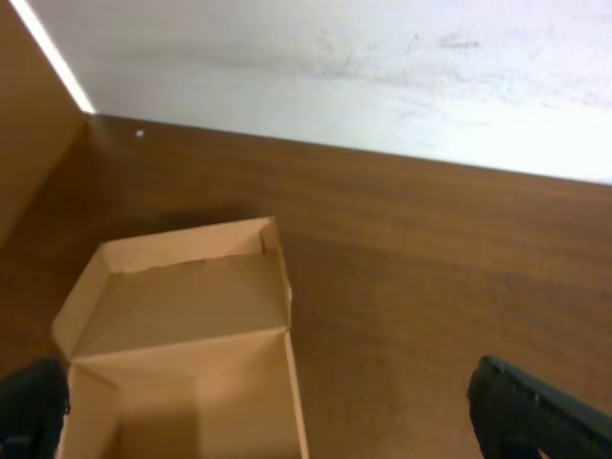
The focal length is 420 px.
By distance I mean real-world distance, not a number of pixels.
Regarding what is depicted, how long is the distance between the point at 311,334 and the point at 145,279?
7.57 inches

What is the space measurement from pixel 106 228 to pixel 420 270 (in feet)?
1.324

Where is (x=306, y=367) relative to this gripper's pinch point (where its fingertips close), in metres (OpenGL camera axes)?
(0.008, -0.111, -0.339)

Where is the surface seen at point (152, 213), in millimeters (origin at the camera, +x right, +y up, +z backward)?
(-208, 22, -545)

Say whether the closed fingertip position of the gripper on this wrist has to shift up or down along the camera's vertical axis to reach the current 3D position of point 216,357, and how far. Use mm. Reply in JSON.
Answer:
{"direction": "down", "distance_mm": 88}

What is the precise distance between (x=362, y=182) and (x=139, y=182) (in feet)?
1.024

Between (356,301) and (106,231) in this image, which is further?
(106,231)

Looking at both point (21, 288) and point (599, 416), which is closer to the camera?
point (599, 416)

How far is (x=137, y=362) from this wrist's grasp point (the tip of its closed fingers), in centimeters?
32.4

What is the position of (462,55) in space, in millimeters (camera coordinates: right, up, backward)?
(160, 180, -439)

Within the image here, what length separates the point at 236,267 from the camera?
0.454 meters

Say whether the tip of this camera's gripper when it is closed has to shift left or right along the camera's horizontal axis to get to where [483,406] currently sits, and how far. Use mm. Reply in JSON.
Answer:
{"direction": "right", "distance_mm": 47}

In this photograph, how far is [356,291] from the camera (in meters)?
0.477

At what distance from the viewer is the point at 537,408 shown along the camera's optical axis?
0.248 ft

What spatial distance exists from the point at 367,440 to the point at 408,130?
1.201 ft

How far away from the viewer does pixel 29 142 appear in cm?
55.2

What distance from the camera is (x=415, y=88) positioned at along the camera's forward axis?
0.487 meters

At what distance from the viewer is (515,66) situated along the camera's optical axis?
0.437m

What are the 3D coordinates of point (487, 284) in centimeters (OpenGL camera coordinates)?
(20.1, -6.2, -47.6)

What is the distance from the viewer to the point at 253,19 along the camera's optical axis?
455mm

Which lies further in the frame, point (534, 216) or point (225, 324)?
point (534, 216)

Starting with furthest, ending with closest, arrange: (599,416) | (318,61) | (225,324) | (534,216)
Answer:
(534,216) > (318,61) > (225,324) > (599,416)

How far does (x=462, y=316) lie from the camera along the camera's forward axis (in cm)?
45.8

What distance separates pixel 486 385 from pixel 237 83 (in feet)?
1.696

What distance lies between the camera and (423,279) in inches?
18.95

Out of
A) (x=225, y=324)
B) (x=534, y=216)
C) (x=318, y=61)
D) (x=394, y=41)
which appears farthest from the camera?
(x=534, y=216)

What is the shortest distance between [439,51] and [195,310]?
363mm
